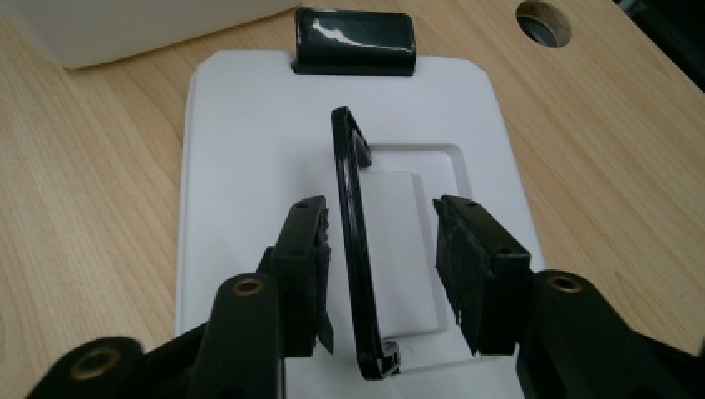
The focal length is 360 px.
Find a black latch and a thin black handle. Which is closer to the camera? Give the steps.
Black latch: pixel (354, 42), depth ≈ 19.8 cm
Thin black handle: pixel (350, 206), depth ≈ 11.3 cm
Compare the depths: 11.3 < 19.8
Closer: thin black handle
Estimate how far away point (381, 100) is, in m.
0.201
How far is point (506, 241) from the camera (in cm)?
7.8
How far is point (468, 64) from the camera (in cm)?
22.2
